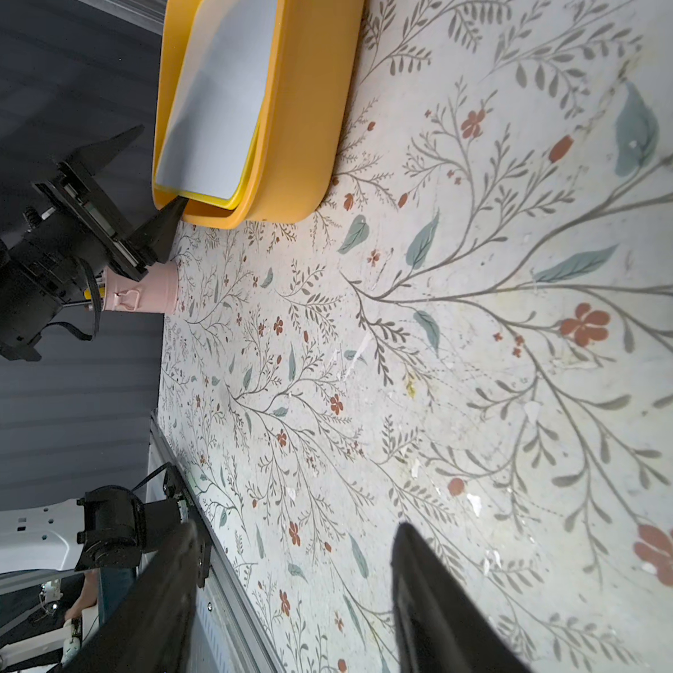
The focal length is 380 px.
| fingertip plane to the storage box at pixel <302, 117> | 21.1 centimetres |
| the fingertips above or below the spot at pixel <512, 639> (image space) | above |
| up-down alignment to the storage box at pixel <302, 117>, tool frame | 9.4 centimetres up |
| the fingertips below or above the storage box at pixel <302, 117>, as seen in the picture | below |
